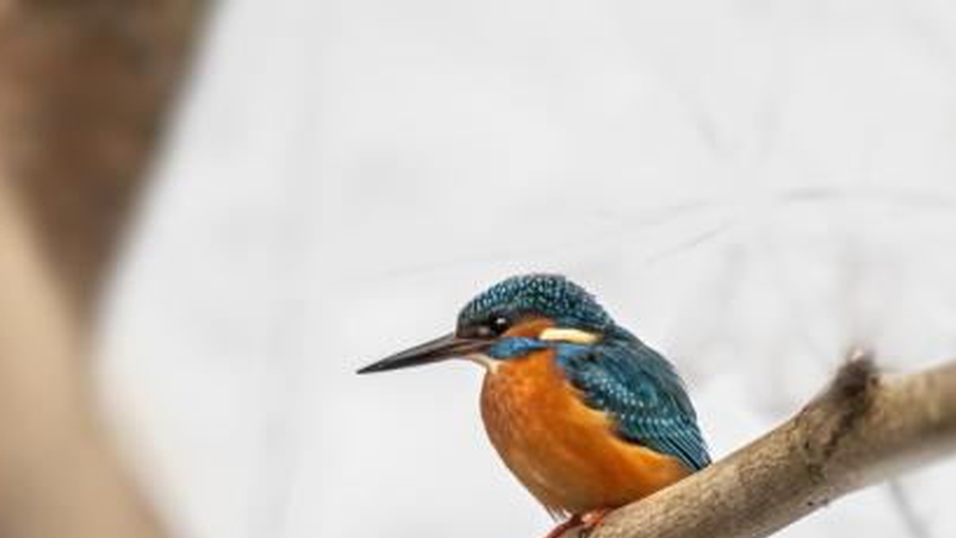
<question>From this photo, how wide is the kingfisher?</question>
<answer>Approximately 58 mm.</answer>
